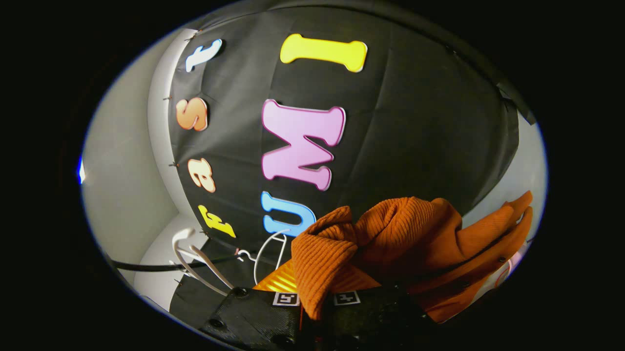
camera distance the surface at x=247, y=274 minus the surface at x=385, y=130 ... 21.1 in
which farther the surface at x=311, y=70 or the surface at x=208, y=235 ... The surface at x=208, y=235
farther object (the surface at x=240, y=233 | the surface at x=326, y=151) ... The surface at x=240, y=233
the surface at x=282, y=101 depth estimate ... 17.3 in
